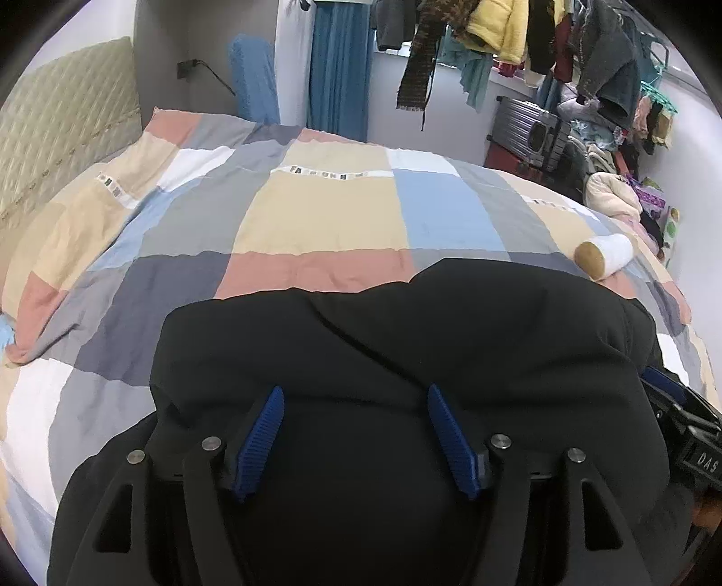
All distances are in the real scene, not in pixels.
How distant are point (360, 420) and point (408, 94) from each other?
53.18 inches

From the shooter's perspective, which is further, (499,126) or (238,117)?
(499,126)

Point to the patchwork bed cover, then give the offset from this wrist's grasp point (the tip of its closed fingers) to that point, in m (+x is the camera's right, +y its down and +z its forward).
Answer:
(316, 212), offset (-0.061, -0.189, 0.266)

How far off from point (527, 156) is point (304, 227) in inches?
68.15

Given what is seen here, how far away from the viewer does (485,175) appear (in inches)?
23.66

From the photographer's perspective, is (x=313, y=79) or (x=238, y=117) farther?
(x=313, y=79)

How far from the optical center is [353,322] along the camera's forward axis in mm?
129

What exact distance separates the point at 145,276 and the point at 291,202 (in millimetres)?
248

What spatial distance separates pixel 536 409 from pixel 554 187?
2.001 metres

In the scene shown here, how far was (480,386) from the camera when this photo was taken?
115 millimetres

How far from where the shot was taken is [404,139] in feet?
5.986

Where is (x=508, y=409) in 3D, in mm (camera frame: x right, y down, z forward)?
(70, 44, 110)

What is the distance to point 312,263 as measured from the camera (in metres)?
0.332

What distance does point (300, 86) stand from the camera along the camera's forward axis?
1.211 metres

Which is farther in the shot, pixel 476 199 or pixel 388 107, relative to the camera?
pixel 388 107

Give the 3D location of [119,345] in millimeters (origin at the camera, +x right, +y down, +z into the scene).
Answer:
(-262, 34, 223)

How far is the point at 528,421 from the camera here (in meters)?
0.104

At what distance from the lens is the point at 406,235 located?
1.278ft

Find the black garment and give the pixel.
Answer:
[406,352]
